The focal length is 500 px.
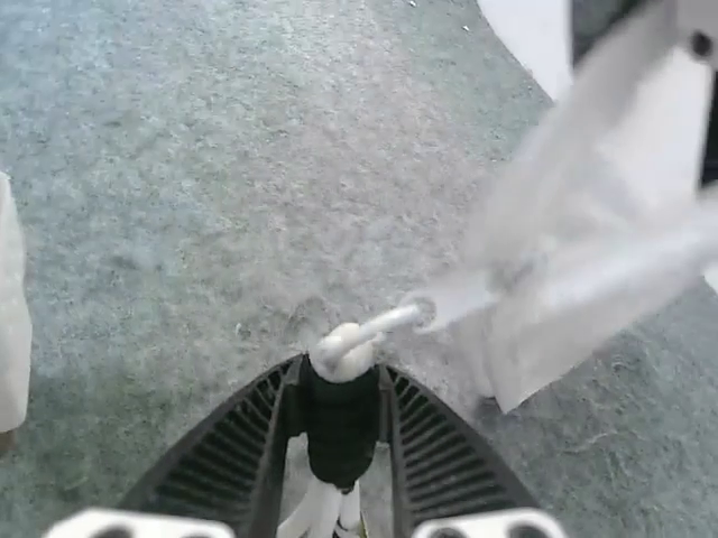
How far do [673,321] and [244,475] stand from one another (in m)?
0.350

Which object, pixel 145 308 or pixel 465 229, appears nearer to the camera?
pixel 145 308

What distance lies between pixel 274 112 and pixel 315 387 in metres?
0.247

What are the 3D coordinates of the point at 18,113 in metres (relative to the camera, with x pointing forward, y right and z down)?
(0.255, -0.178, -0.079)

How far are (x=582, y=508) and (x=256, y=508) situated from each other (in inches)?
8.81

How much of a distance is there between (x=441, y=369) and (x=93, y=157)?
208mm

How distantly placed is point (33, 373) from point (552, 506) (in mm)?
235

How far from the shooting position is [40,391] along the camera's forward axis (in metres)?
0.194

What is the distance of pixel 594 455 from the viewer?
0.877 ft

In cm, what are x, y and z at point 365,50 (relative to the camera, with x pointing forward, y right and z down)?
(39.6, -0.4, -17.1)

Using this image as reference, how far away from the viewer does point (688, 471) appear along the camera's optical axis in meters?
0.284

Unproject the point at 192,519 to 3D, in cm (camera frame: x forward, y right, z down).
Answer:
(7.3, -2.6, 3.6)

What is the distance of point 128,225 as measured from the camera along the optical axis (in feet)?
0.802

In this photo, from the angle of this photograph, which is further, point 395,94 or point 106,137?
point 395,94

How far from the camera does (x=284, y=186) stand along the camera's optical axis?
0.292 metres

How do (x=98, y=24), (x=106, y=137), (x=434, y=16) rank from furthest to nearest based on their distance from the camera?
1. (x=434, y=16)
2. (x=98, y=24)
3. (x=106, y=137)

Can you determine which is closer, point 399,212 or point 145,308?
point 145,308

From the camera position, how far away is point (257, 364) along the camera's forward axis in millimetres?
230

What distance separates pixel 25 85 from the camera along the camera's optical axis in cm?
26.6

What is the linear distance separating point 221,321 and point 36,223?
0.306 ft

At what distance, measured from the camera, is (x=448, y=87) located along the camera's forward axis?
41.0 cm

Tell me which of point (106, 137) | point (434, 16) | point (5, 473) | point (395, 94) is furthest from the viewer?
point (434, 16)

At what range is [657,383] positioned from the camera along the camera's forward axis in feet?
1.023
